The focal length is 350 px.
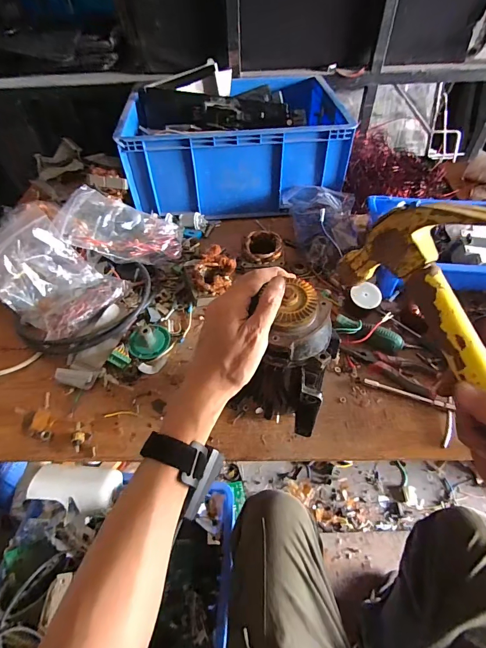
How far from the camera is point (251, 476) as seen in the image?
1140 mm

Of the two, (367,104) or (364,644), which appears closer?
(364,644)

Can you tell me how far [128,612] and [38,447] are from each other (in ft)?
1.04

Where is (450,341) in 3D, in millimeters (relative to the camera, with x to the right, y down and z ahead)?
(149, 12, 248)

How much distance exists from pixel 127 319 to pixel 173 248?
0.19 meters

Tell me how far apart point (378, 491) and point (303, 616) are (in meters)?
0.73

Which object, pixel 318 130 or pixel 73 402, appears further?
pixel 318 130

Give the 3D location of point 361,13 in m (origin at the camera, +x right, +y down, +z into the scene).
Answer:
(0.290, -0.761, 0.848)

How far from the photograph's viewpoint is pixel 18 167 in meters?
1.08

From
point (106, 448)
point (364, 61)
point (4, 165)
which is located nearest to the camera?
point (106, 448)

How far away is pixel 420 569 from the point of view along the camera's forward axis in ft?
1.99

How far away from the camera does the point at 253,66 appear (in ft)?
3.00

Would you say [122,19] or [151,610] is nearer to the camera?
[151,610]

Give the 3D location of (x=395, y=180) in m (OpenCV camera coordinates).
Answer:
(0.330, -0.312, 0.749)

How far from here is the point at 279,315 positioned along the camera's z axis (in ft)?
1.10

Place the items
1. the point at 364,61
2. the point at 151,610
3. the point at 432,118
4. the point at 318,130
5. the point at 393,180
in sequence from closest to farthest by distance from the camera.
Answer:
the point at 151,610 < the point at 318,130 < the point at 393,180 < the point at 364,61 < the point at 432,118

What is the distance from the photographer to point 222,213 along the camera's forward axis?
2.612ft

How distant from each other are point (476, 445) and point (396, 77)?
1.07m

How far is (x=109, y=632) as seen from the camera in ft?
0.78

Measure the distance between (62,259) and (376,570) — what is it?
3.647 feet

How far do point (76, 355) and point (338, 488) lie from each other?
92.4cm

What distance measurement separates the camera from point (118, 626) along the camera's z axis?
0.794ft

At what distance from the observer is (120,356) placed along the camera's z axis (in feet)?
1.80
